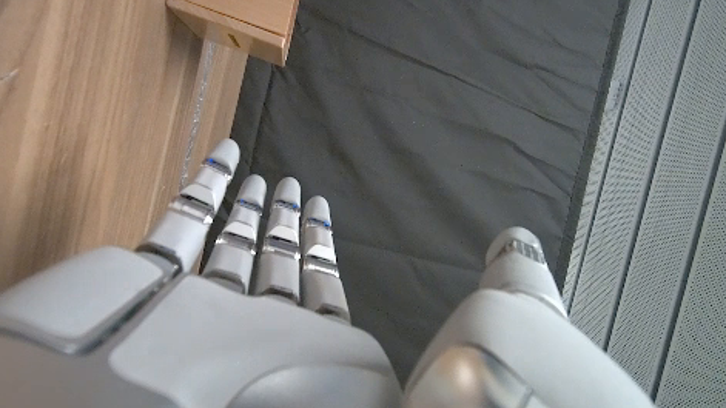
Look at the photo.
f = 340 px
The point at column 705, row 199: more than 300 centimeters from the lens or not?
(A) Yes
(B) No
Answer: (B)
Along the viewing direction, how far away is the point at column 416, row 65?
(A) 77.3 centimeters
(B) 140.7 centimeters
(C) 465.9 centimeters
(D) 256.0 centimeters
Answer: (A)
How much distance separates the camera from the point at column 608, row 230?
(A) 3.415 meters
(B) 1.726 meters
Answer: (B)
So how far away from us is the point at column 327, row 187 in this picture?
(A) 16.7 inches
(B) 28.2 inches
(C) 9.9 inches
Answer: (B)
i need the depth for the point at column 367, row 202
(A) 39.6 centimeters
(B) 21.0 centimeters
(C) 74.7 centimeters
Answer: (C)
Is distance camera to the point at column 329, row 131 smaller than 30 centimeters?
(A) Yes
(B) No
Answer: (B)
